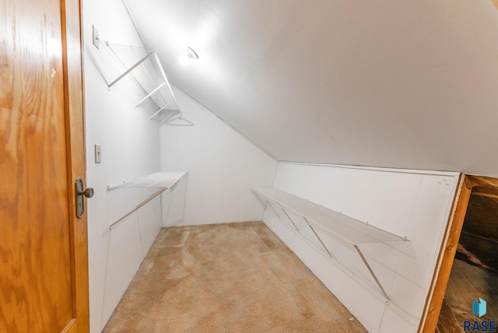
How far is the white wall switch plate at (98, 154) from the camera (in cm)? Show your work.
Edges: (98, 144), (98, 163)
Actual size ~ 11.4 cm
Apparent size = 163 - 144 = 19 px
Focal length ~ 180 px
Distance = focal length * actual size / apparent size = 180 * 11.4 / 19 = 108.0 cm
